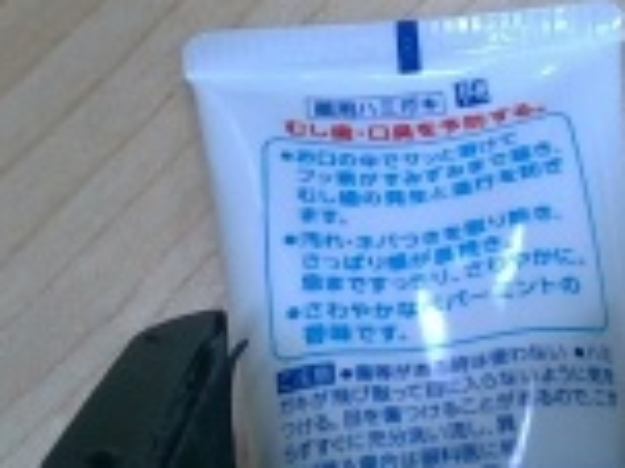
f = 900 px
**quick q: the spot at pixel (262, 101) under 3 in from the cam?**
no

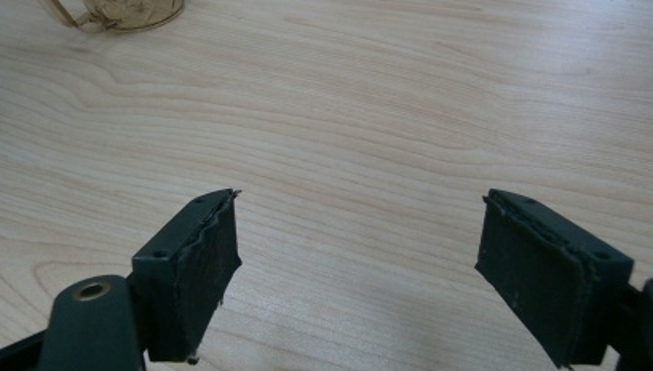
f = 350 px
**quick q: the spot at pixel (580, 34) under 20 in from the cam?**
yes

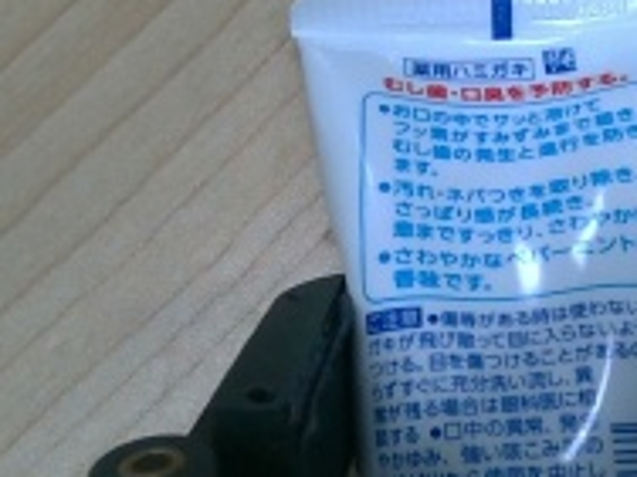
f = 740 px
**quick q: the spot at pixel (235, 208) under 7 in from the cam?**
yes

